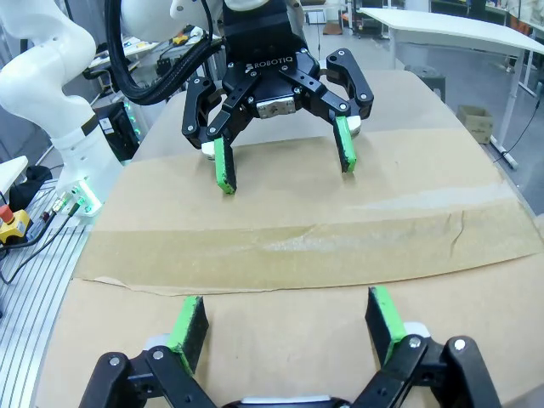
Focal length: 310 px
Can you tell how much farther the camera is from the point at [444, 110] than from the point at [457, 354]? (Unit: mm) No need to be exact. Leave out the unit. 414
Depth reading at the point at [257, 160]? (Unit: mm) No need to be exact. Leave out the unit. 261
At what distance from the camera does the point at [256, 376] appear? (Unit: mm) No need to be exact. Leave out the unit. 125
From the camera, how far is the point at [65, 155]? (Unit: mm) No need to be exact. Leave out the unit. 530
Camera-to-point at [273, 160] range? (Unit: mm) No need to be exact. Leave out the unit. 258
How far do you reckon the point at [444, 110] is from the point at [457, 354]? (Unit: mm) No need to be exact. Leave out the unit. 536
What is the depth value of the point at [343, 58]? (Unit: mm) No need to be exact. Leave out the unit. 238
